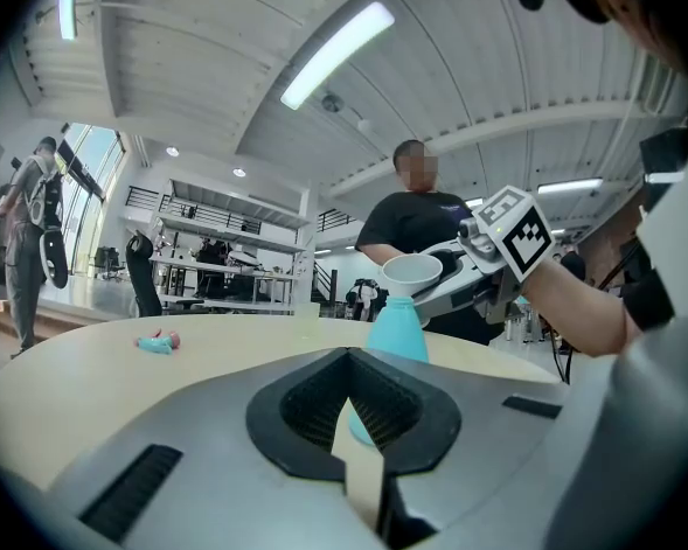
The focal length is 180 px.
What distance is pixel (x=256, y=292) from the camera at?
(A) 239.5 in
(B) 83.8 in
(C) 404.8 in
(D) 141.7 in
(D)
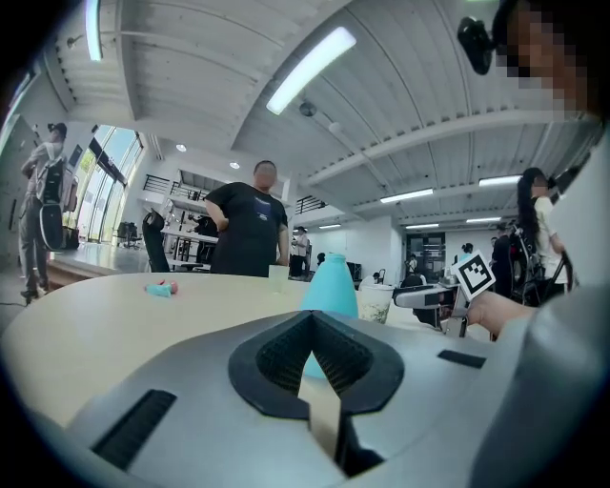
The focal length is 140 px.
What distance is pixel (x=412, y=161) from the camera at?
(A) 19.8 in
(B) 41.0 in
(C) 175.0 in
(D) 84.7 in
(D)
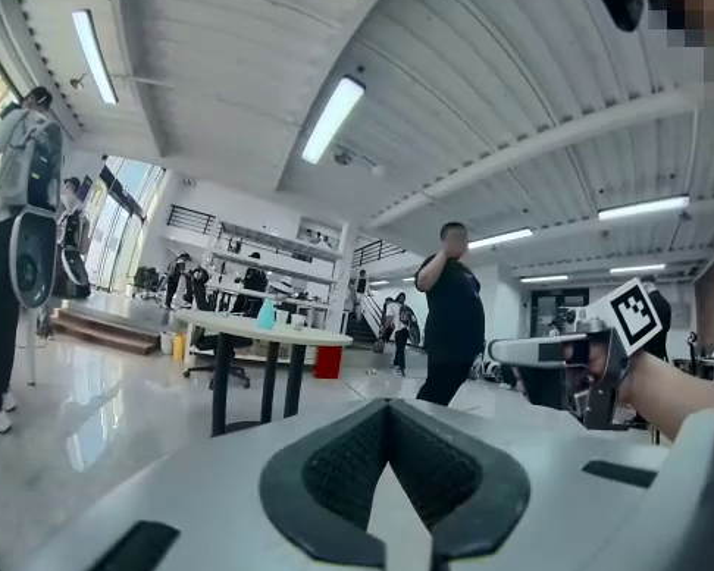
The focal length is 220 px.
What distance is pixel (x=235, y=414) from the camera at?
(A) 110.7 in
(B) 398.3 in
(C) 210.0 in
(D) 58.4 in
(D)
